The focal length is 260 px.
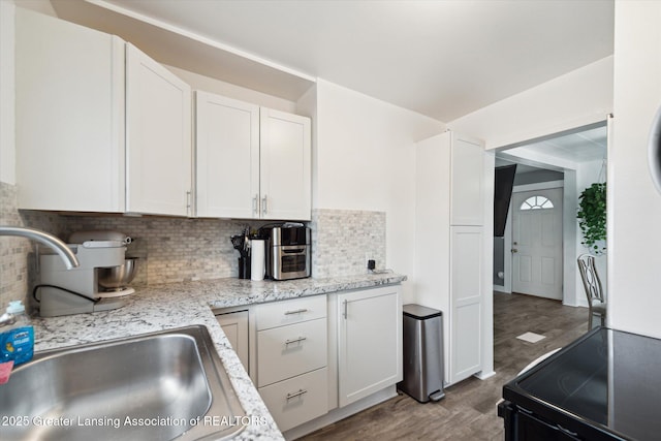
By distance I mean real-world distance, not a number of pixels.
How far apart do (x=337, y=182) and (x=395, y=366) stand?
154 centimetres

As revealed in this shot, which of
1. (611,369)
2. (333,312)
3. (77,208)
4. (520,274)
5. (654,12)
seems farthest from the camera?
(520,274)

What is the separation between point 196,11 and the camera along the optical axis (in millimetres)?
1447

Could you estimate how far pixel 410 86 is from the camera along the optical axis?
220 centimetres

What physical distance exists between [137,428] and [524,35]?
251cm

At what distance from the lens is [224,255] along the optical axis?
6.66ft

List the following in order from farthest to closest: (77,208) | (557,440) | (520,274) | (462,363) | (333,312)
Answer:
(520,274), (462,363), (333,312), (77,208), (557,440)

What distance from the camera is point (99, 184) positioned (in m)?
1.23

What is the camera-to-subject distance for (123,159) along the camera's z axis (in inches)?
50.4

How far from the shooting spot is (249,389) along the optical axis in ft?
1.97

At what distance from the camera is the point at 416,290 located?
8.28 feet

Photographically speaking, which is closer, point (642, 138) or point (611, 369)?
point (611, 369)

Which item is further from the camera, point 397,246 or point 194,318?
point 397,246

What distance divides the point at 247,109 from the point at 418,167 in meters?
1.63

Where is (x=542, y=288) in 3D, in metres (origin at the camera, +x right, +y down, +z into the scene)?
(4.20, 1.35, 5.20)

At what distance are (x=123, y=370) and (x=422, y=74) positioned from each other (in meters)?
2.44

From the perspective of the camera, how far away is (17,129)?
1.08 meters

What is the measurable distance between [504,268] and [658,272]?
5633 millimetres

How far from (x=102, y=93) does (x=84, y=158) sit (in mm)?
321

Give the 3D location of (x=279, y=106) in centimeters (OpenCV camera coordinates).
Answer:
(-45, -100, 232)

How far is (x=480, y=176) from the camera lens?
96.7 inches

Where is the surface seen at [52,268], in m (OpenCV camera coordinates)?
(-1.20, 0.21, 1.14)
